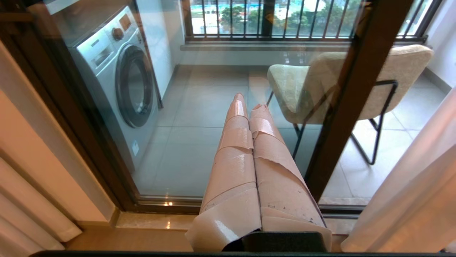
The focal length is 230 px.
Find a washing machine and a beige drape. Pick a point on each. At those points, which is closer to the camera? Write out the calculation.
Washing machine: at (111, 51), depth: about 72.1 cm
Beige drape: at (406, 224), depth: about 82.9 cm
Compare the depths: 72.1 < 82.9
Closer to the camera: washing machine
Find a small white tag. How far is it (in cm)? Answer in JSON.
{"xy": [135, 147], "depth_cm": 104.0}
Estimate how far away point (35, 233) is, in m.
0.980
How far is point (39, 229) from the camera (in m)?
0.987
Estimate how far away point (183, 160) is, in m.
1.091
